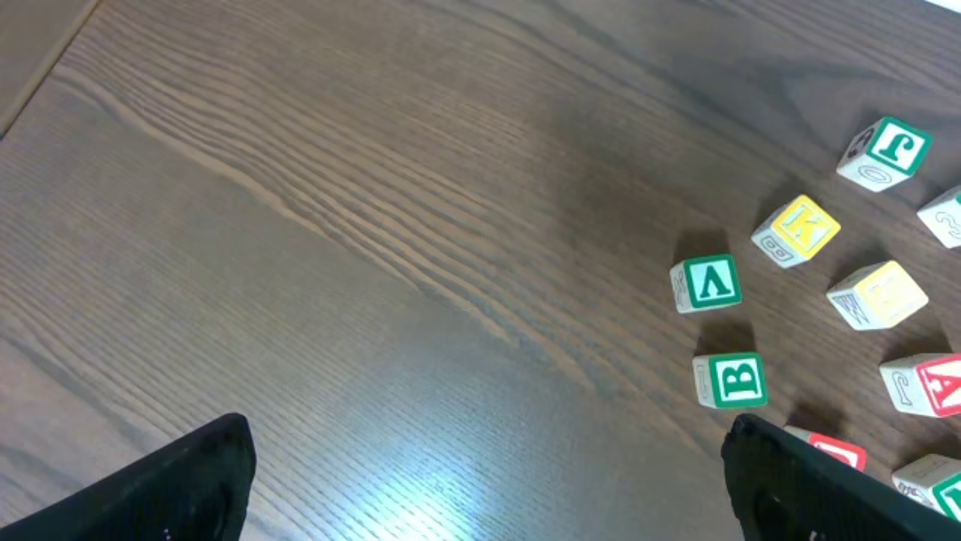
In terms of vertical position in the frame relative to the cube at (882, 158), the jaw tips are further down.
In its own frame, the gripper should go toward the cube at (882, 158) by 24.3 centimeters right and 0.4 centimeters up.
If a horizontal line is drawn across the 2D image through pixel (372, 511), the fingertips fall above it.
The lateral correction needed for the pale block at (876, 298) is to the right.
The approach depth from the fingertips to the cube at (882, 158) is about 22.5 centimeters.
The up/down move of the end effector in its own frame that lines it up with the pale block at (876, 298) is 6.6 centimeters down.
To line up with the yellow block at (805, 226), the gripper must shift right.
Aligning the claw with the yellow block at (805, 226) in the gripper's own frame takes 19.4 centimeters right and 3.2 centimeters down.
